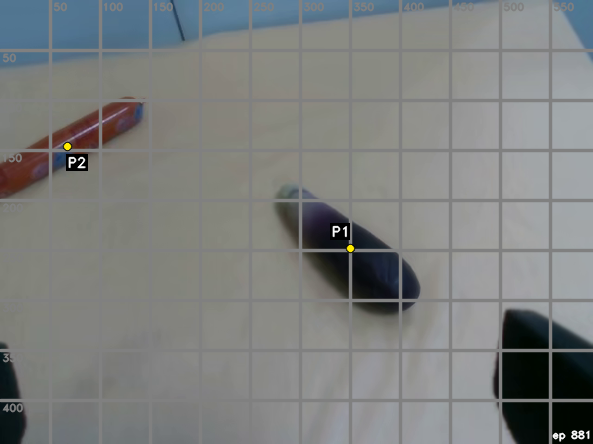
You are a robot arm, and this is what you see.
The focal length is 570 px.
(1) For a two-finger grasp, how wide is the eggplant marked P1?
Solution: 45 mm.
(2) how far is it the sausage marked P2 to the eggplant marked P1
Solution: 289 mm.
